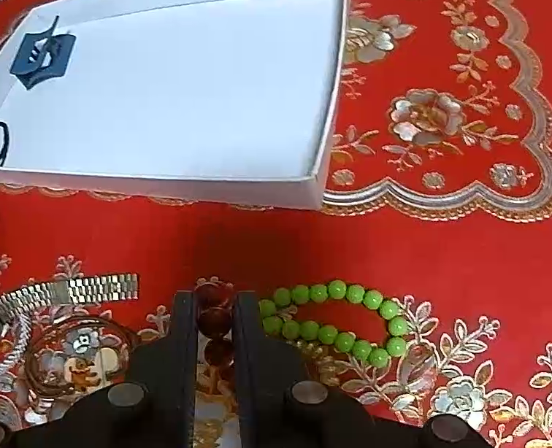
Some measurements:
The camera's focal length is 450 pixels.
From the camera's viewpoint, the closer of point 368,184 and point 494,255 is point 494,255.
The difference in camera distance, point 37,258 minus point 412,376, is 3.2 in.
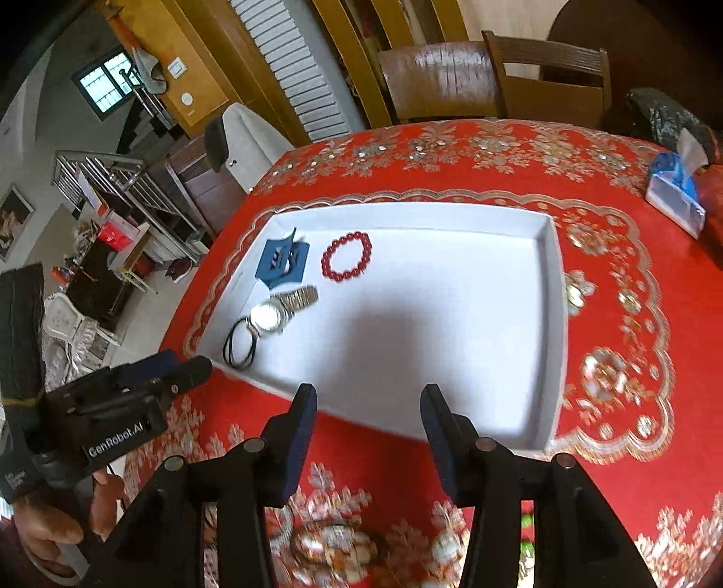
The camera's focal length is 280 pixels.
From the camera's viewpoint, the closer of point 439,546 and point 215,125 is point 439,546.
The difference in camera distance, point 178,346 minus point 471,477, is 10.9 in.
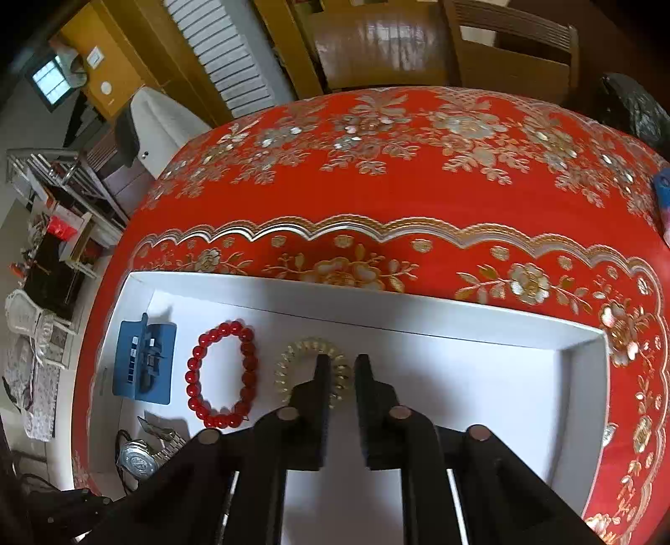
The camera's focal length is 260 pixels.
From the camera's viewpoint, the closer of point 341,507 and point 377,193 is point 341,507.
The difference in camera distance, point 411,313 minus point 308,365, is -0.9 in.
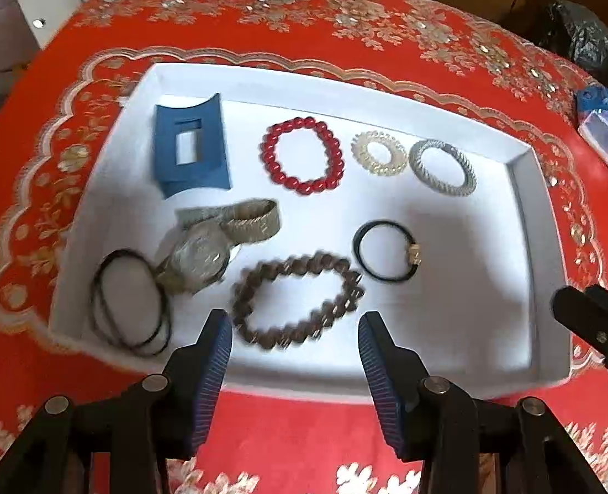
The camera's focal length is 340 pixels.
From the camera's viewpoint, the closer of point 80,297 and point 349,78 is point 80,297.
